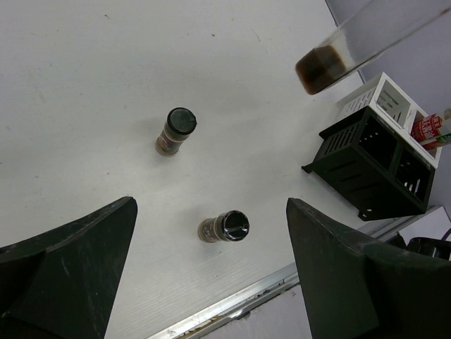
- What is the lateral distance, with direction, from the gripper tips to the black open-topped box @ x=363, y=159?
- 24.5 cm to the right
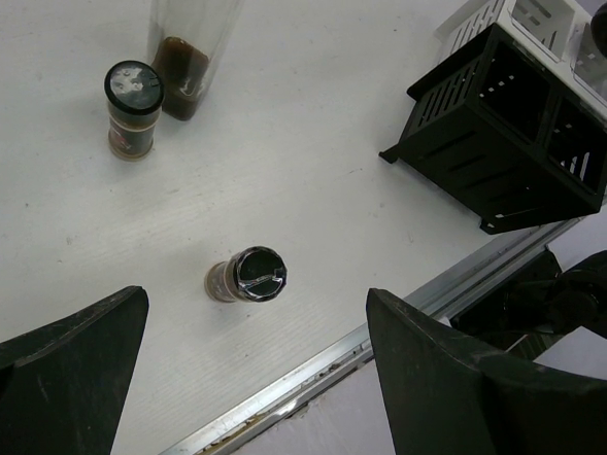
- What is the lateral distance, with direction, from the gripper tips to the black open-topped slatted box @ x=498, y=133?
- 21.4 cm to the right
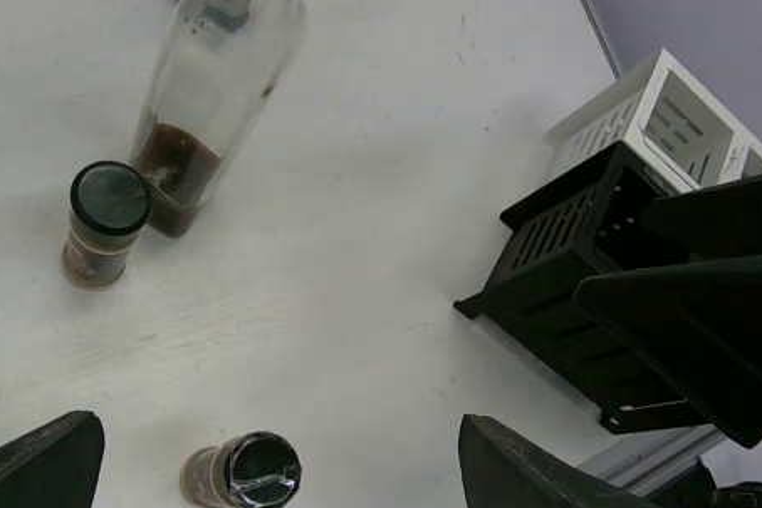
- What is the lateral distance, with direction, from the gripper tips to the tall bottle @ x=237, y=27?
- 2.2 cm to the left
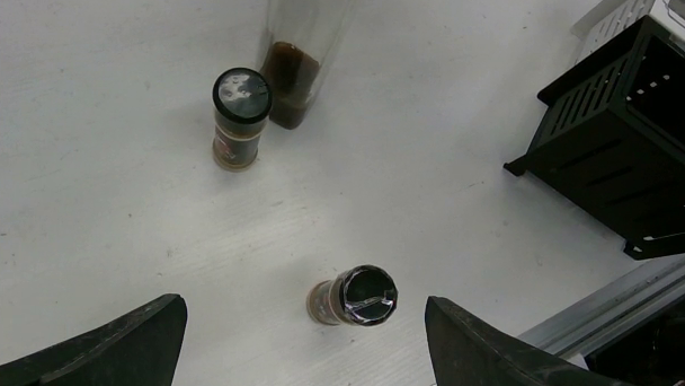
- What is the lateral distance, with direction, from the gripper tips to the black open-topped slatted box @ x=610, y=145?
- 24.8 cm to the right
